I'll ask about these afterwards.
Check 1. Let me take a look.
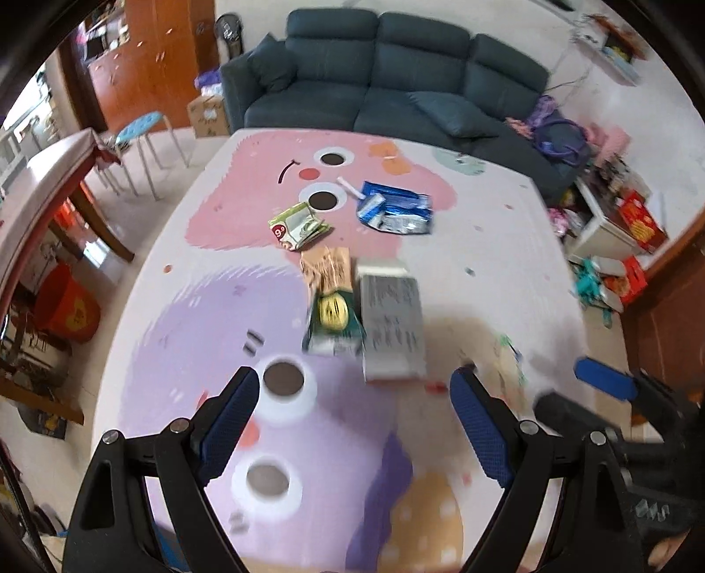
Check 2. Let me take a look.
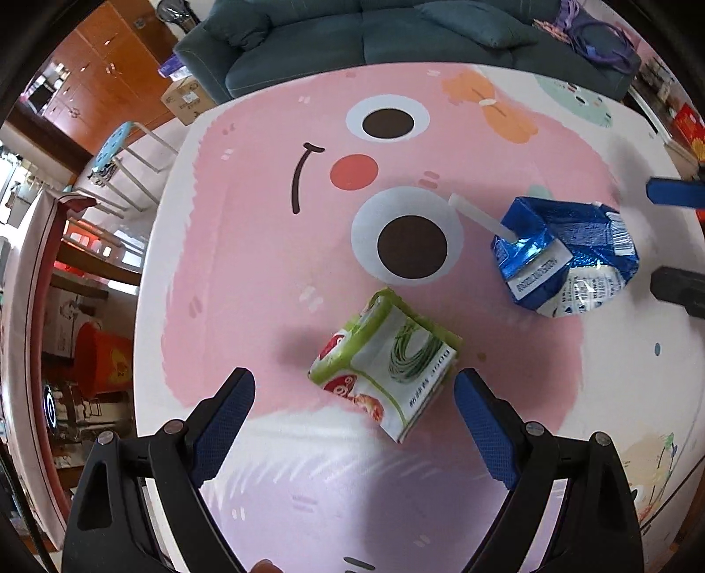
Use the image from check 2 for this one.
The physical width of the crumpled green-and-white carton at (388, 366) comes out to 5.5cm.
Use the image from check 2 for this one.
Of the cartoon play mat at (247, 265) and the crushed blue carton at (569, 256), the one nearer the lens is the crushed blue carton.
